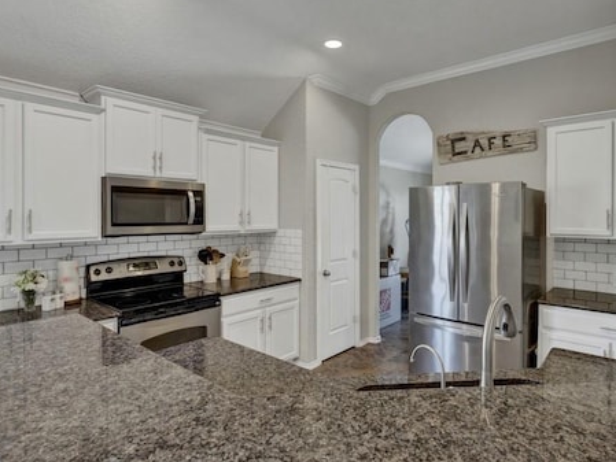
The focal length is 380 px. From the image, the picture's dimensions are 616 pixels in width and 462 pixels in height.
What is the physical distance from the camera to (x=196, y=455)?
0.61 meters

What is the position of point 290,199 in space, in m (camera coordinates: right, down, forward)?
(-0.16, -0.34, 3.91)

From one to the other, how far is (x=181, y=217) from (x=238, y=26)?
5.21ft

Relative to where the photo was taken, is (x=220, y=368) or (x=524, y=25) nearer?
(x=220, y=368)

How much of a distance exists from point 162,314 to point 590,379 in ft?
8.38

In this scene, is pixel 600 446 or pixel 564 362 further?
pixel 564 362

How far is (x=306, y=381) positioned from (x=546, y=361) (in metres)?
1.00

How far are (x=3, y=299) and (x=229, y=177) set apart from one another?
1842mm

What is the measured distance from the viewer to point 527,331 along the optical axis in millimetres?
2701

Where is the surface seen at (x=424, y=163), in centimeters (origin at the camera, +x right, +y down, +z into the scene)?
(250, -144, 773)

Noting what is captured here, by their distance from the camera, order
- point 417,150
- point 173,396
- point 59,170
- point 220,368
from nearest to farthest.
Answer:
point 173,396
point 220,368
point 59,170
point 417,150

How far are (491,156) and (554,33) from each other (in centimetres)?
113

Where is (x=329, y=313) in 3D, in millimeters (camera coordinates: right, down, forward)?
(254, 862, 4042)

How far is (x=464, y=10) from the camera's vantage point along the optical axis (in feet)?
8.56

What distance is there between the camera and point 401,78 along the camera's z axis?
3.98 meters

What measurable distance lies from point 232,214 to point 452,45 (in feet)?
8.31

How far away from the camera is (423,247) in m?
3.06

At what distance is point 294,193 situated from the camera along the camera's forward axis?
12.7ft

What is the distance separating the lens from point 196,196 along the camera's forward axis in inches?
130

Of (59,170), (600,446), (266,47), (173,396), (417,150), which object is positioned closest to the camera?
(600,446)

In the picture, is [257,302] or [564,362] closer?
[564,362]

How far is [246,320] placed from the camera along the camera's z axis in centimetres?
340

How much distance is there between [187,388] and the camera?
857 millimetres
